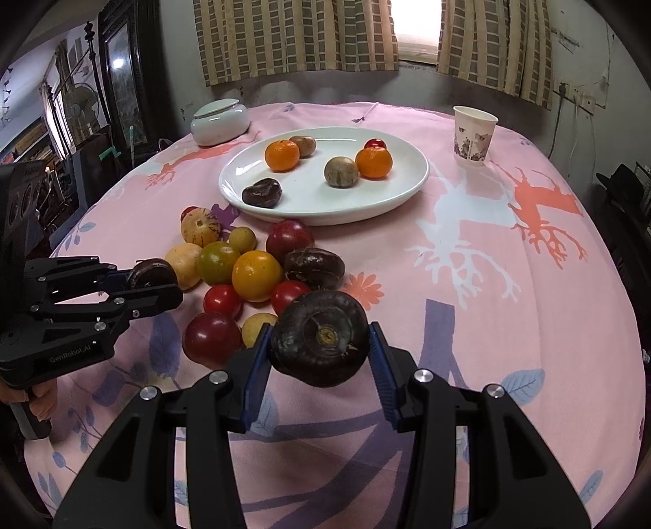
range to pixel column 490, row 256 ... 19.2 cm
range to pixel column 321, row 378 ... 9.8 cm
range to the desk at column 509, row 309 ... 15.6 cm
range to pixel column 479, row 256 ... 19.5 cm
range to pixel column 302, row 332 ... 10.5 cm
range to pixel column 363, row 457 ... 11.0 cm
